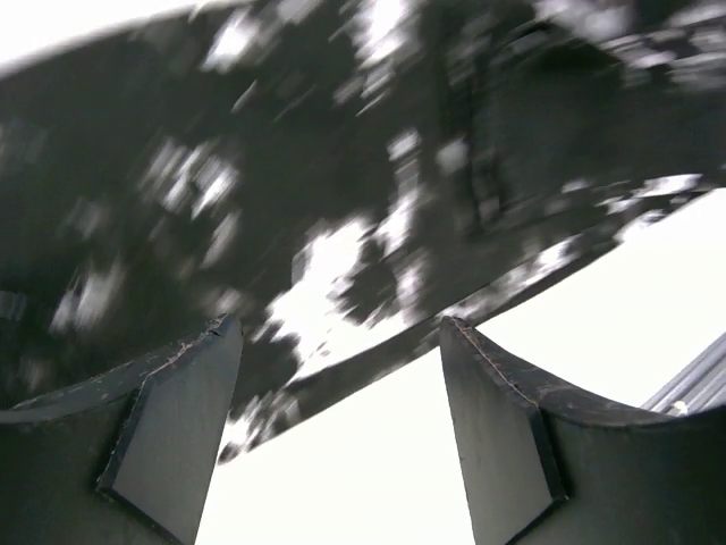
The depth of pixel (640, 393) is 424 mm.
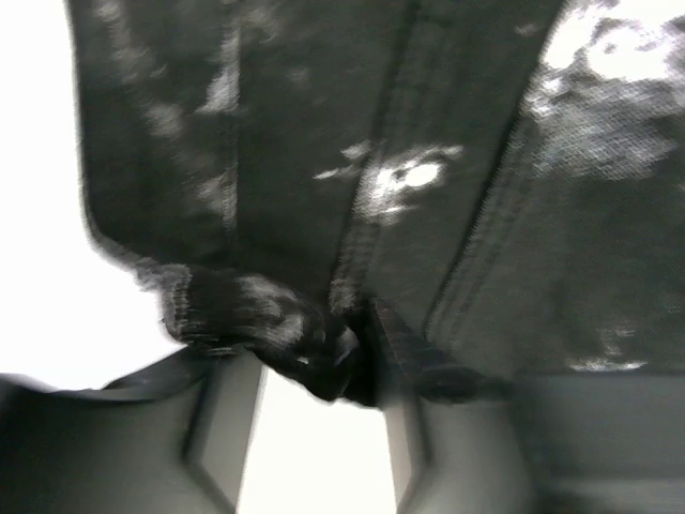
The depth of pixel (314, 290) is 153 mm.
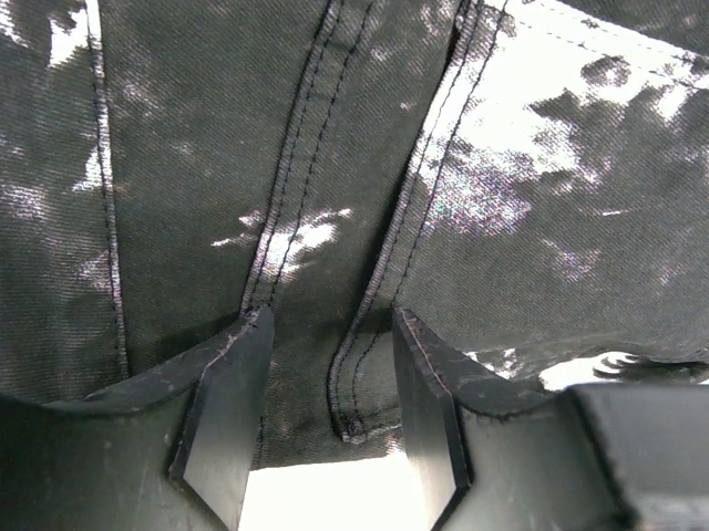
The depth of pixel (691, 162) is 130 mm.
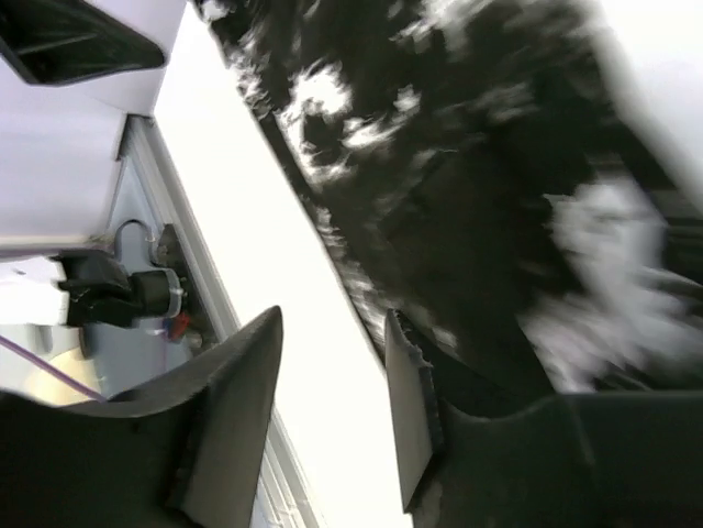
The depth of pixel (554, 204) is 220 mm.
